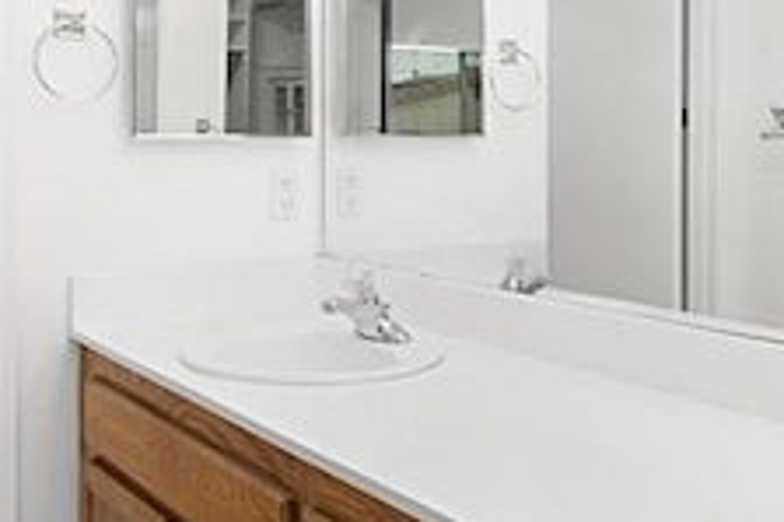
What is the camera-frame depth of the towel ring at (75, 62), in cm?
213.7
